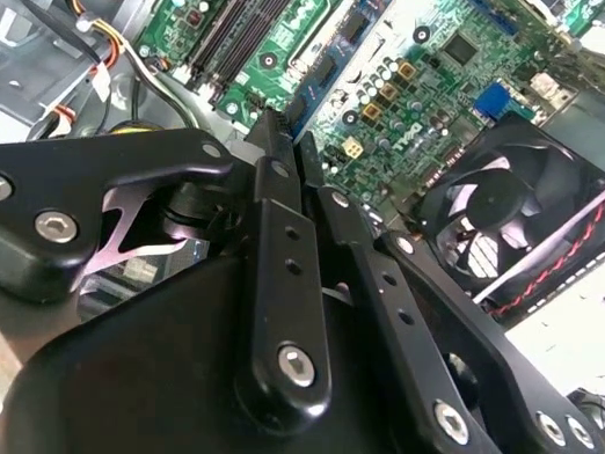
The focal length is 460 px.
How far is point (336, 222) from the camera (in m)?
0.12
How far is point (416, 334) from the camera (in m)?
0.08
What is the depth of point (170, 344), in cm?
6.8
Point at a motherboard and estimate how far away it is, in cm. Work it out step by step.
Pixel: (395, 22)
Opposite edges: (148, 60), (580, 60)
Size in pixels = 580 − 148 = 432 px
True size ≈ 26.3 cm
Depth = focal length × true size / size in pixels = 460 × 26.3 / 432 = 28.0 cm
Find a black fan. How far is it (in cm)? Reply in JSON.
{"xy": [517, 184], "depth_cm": 25.3}
